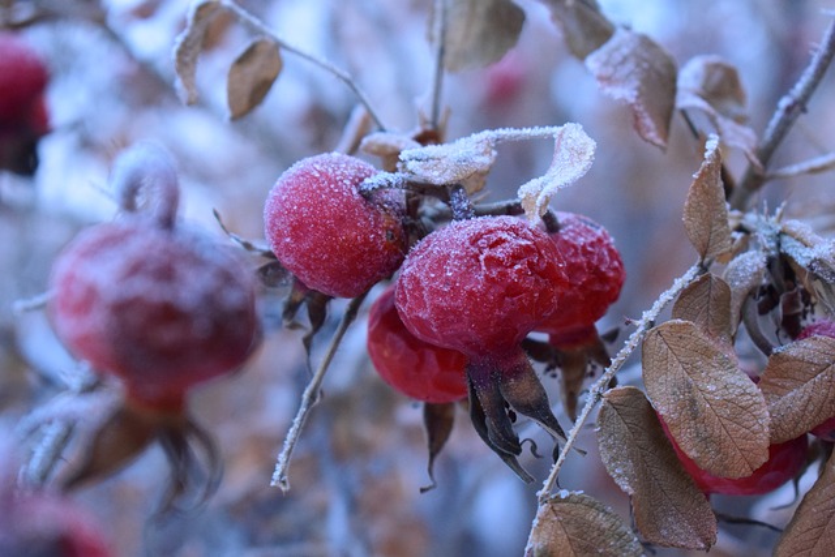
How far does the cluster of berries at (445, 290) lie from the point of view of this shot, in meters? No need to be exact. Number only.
0.16
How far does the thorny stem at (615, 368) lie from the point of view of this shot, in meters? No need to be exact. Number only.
0.17
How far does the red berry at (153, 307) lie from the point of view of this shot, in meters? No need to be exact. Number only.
0.16
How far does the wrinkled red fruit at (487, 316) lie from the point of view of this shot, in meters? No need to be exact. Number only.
0.16
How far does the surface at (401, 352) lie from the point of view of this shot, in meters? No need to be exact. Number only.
0.18
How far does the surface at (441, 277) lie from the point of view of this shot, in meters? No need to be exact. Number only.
0.16
